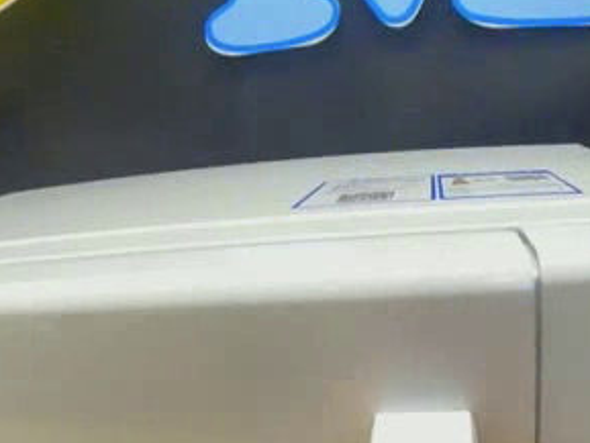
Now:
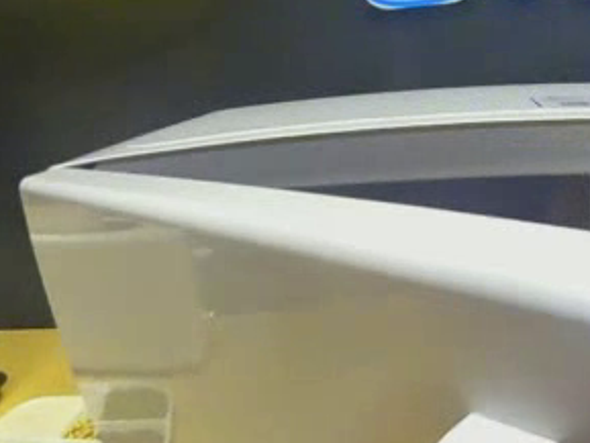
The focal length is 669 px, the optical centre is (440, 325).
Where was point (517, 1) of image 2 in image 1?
[394, 38]
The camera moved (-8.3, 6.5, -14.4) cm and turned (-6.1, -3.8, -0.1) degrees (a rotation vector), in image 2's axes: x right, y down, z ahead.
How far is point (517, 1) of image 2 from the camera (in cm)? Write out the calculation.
Same point in image 1: (394, 38)
Lens distortion: too large to triangulate
Estimated depth: about 59.0 cm
